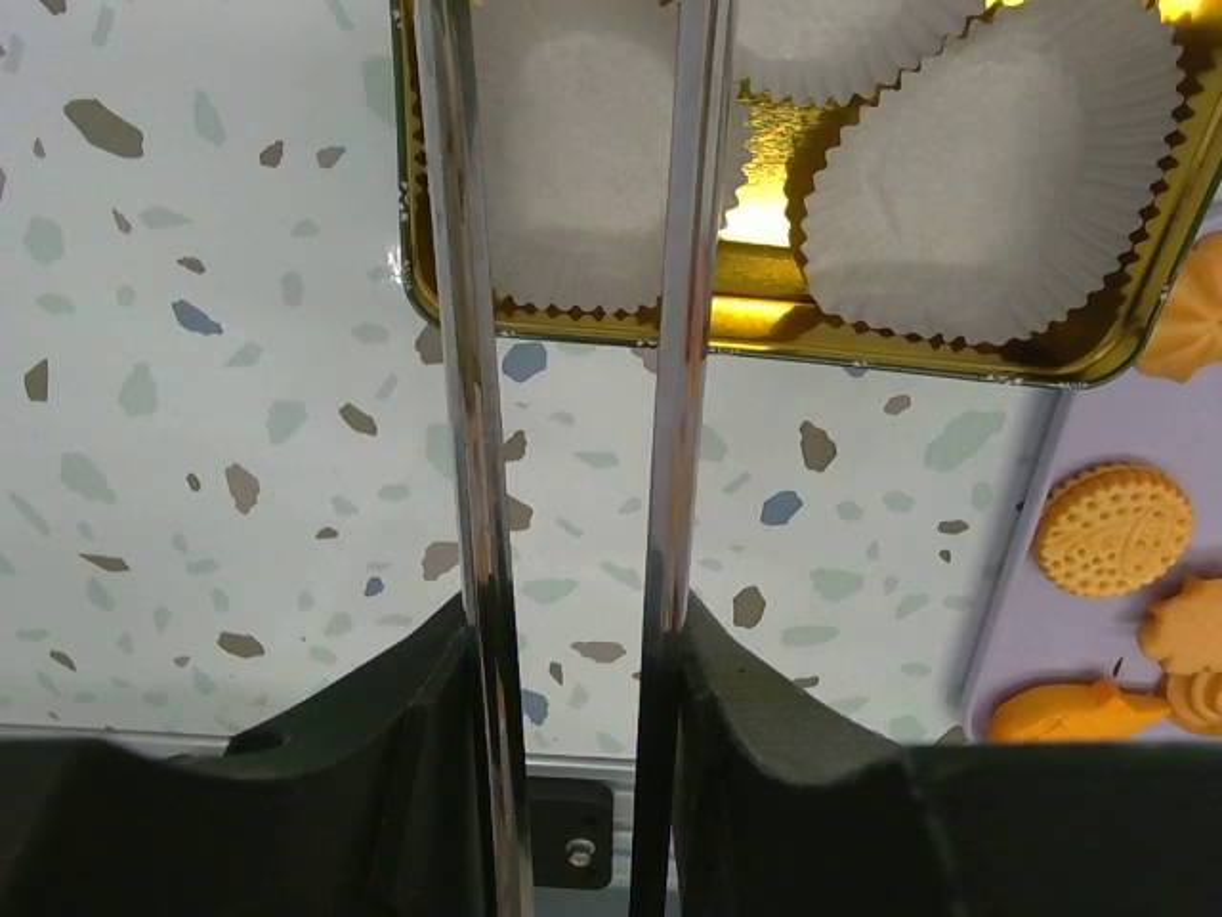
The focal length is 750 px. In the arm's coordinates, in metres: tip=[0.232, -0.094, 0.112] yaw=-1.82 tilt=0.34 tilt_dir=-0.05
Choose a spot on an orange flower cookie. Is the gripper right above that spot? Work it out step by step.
Orange flower cookie: at (1114, 530)
Spot straight below the gripper: (615, 387)
Gap right in the picture ≈ 0.161 m
Gap up in the picture ≈ -0.038 m
Picture right, in the arm's axes = (cos(yaw), sin(yaw)) = (cos(-1.82), sin(-1.82)) = (-0.247, -0.969)
Picture up, in the arm's axes = (-sin(yaw), cos(yaw)) = (0.969, -0.247)
Move = gap right × picture right + gap up × picture up = 0.161 × (-0.247, -0.969) + (-0.038) × (0.969, -0.247) = (-0.077, -0.147) m
Target = tip + move = (0.232, -0.094) + (-0.077, -0.147) = (0.155, -0.241) m
Length of the move = √((-0.077)² + (-0.147)²) = 0.166 m
Lined up (within 0.02 m)? 0.166 ≥ 0.02, so no
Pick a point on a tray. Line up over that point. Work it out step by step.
Tray: at (1045, 635)
Spot straight below the gripper: (615, 387)
Gap right in the picture ≈ 0.161 m
Gap up in the picture ≈ -0.093 m
Picture right, in the arm's axes = (cos(yaw), sin(yaw)) = (cos(-1.82), sin(-1.82)) = (-0.247, -0.969)
Picture up, in the arm's axes = (-sin(yaw), cos(yaw)) = (0.969, -0.247)
Move = gap right × picture right + gap up × picture up = 0.161 × (-0.247, -0.969) + (-0.093) × (0.969, -0.247) = (-0.130, -0.133) m
Target = tip + move = (0.232, -0.094) + (-0.130, -0.133) = (0.102, -0.227) m
Length of the move = √((-0.130)² + (-0.133)²) = 0.186 m
Lined up before moving (within 0.02 m)? 0.186 ≥ 0.02, so no
